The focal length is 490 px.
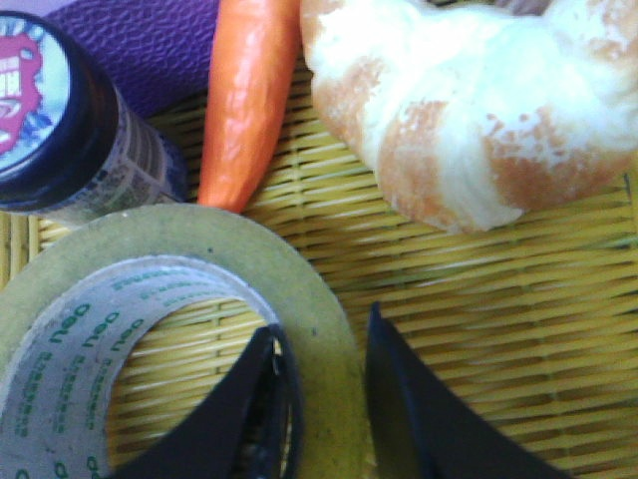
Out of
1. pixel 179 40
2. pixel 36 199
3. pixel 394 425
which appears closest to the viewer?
pixel 394 425

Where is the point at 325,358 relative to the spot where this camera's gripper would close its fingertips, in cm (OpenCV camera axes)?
(-0.1, -0.3, -0.7)

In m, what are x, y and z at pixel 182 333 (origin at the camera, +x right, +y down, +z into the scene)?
(-0.048, 0.038, 0.179)

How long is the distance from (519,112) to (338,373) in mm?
73

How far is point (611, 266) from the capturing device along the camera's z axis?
0.161 metres

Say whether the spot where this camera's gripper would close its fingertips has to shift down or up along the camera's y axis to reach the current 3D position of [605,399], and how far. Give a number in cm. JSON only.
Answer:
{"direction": "down", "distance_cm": 2.0}

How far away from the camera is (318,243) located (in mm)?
180

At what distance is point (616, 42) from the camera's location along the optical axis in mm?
101

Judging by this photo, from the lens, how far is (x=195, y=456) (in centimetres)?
6.7

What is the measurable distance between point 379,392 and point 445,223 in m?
0.062

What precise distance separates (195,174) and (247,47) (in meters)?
0.054

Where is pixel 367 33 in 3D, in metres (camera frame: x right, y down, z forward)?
(0.015, -0.056, 0.142)

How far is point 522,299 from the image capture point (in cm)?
16.2

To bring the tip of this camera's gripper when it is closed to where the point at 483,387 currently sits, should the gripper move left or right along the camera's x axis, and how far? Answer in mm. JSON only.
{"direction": "right", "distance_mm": 50}

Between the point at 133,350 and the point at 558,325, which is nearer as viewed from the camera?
the point at 558,325

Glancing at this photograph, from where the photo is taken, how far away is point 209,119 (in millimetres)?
175

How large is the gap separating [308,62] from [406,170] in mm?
49

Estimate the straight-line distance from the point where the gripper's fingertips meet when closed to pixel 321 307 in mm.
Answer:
14

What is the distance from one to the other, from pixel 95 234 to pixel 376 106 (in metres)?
0.084

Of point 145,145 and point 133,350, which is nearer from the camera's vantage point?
point 145,145

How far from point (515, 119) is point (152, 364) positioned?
0.469 ft

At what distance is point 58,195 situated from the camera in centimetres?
12.6

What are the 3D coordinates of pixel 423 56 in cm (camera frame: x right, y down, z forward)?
(2.9, -4.6, 13.3)

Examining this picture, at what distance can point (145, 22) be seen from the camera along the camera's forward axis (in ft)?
0.530

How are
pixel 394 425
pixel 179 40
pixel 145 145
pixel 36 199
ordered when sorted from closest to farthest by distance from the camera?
pixel 394 425, pixel 36 199, pixel 145 145, pixel 179 40

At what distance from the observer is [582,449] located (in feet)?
0.481

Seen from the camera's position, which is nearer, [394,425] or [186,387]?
[394,425]
